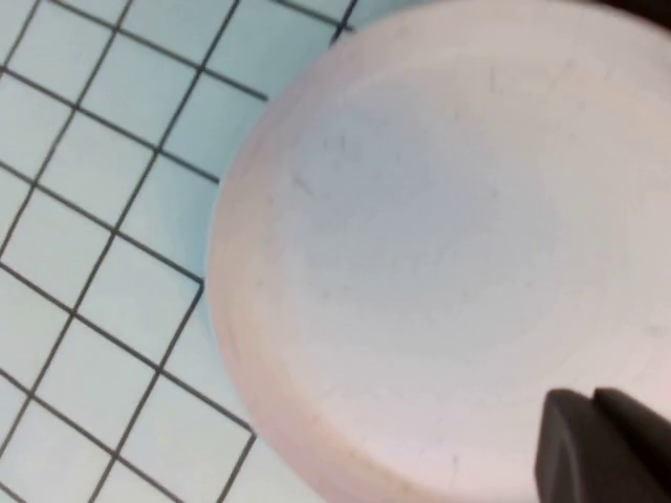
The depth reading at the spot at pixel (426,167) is 25.5 cm.
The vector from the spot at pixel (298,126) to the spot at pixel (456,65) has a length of 6.8 cm.
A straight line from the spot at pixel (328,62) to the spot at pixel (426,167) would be 5.7 cm long.
